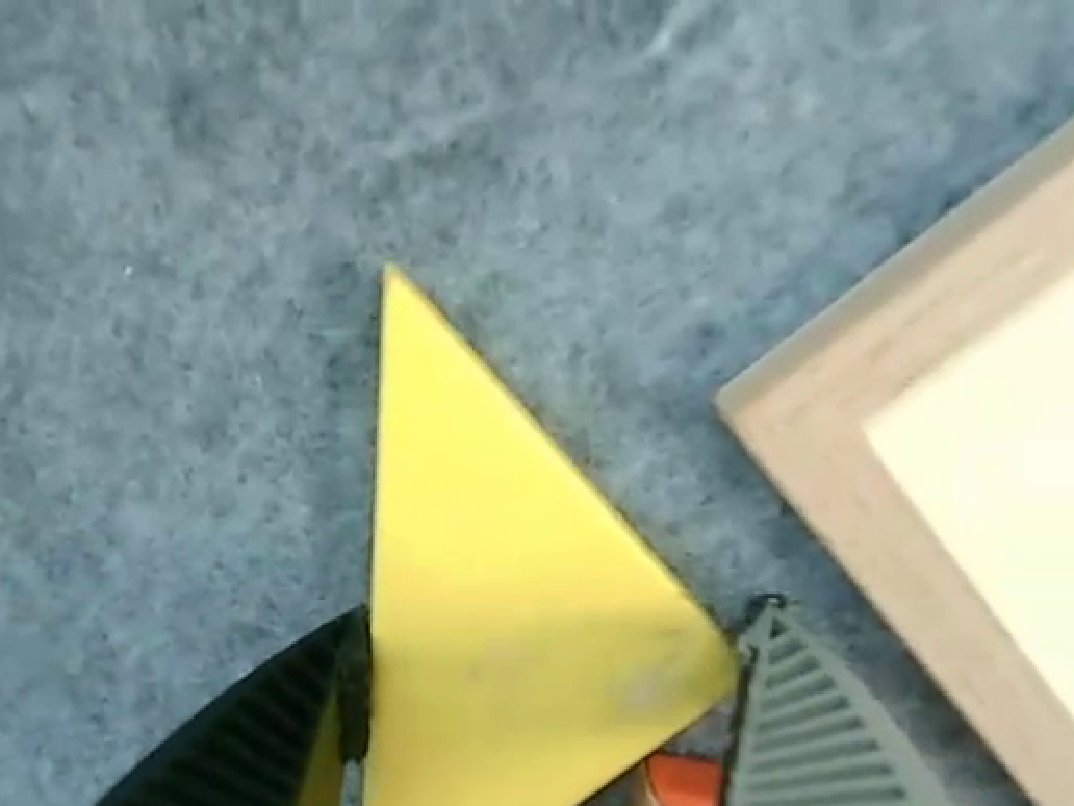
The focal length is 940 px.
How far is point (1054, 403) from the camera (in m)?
0.108
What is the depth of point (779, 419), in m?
0.103
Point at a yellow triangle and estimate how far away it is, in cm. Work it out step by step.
Pixel: (544, 655)
Edges: (371, 608), (710, 621)
Size in the image = sqrt((710 - 371)**2 + (621 - 608)**2) = 339 px
Real size ~ 4.1 cm
Distance = focal length * real size / size in the image = 940 * 4.1 / 339 = 11.4 cm
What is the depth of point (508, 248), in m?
0.105
